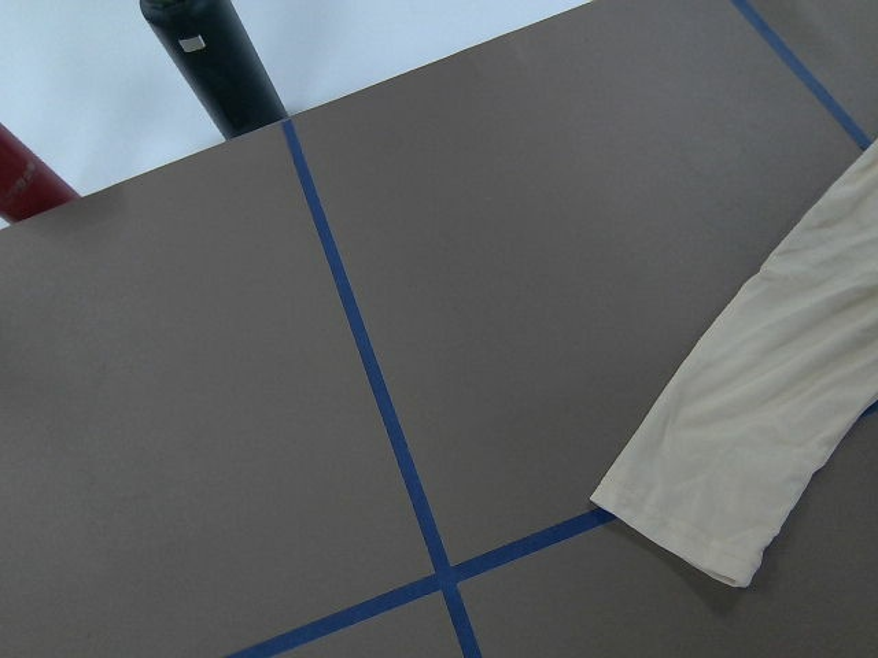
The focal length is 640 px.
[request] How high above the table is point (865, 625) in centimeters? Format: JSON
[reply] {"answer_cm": 0.0}
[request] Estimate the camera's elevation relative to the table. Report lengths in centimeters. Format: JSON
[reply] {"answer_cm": 42.1}
